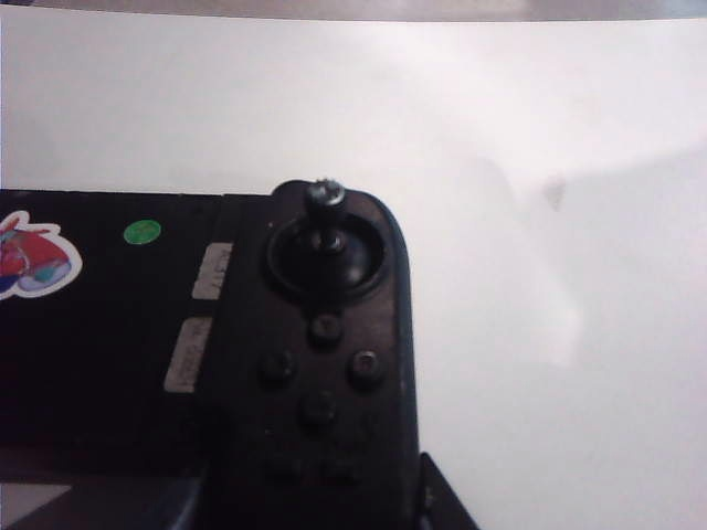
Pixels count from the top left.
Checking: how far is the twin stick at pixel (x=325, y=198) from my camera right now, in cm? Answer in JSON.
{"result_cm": 10.6}
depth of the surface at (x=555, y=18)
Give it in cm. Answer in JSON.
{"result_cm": 24.9}
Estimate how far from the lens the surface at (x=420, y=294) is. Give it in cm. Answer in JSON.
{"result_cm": 16.0}
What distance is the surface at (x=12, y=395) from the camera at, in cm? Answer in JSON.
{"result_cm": 11.0}
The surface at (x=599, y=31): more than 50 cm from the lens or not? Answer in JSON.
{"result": false}
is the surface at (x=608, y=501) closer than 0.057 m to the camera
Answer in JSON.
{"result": false}
